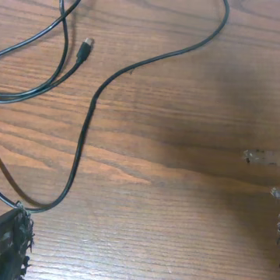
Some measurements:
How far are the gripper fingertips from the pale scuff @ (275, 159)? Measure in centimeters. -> 23.0 centimetres
